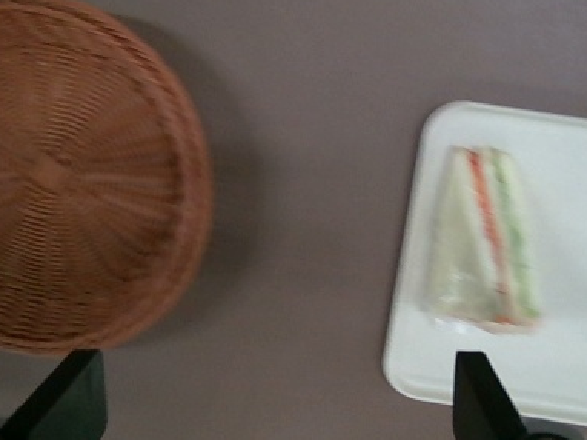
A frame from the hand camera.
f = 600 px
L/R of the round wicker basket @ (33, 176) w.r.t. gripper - Left.
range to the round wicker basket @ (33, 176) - 508mm.
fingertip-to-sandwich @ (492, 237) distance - 365mm.
